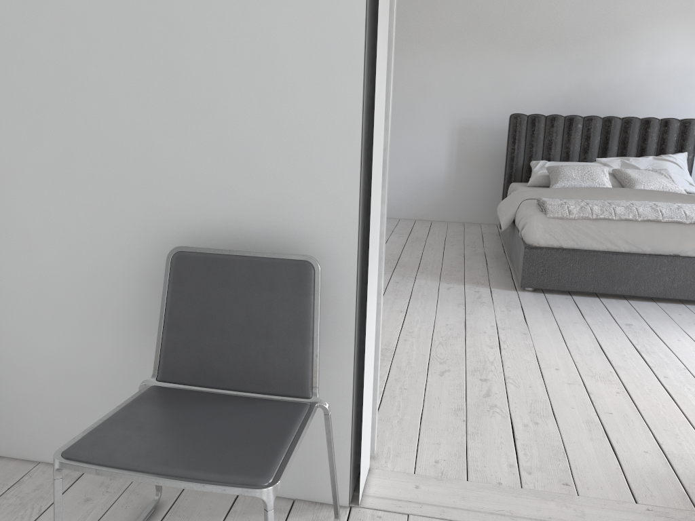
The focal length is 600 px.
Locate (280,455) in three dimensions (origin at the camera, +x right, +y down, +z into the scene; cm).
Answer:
(-14, 41, 126)

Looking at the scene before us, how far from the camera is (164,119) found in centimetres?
164

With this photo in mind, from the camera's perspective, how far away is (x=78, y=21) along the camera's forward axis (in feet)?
5.30

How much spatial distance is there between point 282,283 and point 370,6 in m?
0.74

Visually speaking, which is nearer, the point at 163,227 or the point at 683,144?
the point at 163,227

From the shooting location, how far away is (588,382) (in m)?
2.70

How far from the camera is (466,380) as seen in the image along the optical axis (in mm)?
2695

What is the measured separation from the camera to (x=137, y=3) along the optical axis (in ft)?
5.17

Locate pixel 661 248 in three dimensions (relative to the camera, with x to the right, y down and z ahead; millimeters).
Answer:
(1972, -61, 3782)

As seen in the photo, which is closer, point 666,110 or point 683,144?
point 683,144

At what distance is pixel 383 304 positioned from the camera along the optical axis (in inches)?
146

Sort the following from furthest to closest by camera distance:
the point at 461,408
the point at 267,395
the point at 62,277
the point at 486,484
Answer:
1. the point at 461,408
2. the point at 486,484
3. the point at 62,277
4. the point at 267,395

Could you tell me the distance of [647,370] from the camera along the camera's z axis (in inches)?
113

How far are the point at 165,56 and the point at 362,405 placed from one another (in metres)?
1.19

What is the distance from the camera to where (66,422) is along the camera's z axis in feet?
6.35

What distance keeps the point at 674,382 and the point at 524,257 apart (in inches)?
55.0

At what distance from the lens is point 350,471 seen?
1802 mm

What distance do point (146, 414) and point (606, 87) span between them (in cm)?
584

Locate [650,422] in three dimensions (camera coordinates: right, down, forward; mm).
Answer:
(1193, 645, 2369)

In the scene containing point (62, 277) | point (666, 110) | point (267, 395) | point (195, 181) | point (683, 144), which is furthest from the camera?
point (666, 110)

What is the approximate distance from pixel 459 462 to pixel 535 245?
223cm

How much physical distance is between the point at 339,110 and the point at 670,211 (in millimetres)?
3084

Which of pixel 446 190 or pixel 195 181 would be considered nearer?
pixel 195 181
